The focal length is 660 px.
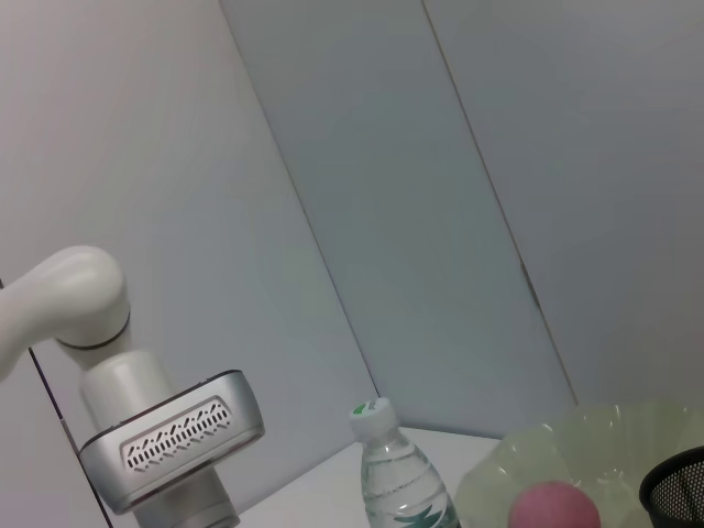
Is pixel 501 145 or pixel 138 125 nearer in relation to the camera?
pixel 501 145

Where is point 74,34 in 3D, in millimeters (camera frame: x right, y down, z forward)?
(-358, -290, 844)

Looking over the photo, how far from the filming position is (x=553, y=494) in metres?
0.502

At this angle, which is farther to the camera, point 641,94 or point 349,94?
point 349,94

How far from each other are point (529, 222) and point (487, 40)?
16.9 cm

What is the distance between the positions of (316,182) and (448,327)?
0.922 ft

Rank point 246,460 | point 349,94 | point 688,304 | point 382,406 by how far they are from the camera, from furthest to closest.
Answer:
1. point 246,460
2. point 349,94
3. point 688,304
4. point 382,406

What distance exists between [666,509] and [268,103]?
734mm

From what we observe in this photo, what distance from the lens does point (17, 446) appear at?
76.8 centimetres

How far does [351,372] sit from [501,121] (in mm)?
491

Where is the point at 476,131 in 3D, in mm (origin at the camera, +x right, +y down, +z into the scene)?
(113, -129, 641)

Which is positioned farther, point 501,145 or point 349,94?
point 349,94

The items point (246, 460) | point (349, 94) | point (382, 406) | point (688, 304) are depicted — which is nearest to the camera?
point (382, 406)

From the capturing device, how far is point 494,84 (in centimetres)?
60.4

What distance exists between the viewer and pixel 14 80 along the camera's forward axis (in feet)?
2.641

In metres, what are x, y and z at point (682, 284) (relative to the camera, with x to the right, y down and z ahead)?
(0.251, 0.015, 0.522)

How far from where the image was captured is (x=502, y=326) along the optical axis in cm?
71.1

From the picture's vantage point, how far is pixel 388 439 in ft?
1.500

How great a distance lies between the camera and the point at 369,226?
851mm

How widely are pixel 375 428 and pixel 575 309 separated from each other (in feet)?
0.858

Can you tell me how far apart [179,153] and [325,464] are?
1.550 ft

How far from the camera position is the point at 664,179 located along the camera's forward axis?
0.504m

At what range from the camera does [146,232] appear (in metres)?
0.861
